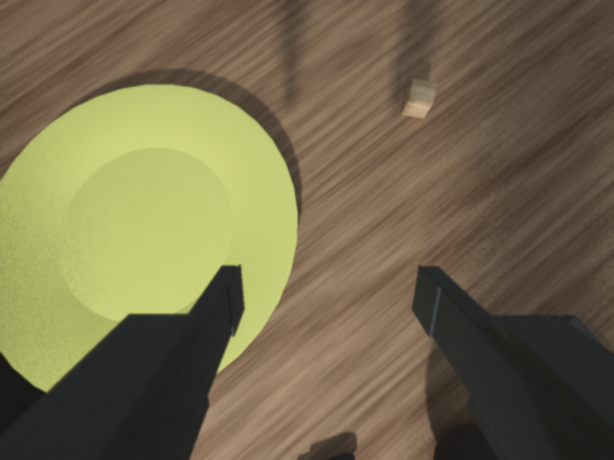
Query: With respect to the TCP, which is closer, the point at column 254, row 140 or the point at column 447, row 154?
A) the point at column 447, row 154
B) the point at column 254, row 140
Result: B
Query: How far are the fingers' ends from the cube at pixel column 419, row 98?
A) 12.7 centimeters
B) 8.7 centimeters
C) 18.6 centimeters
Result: C
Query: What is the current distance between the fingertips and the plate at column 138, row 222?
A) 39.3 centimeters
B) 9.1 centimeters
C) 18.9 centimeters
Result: C
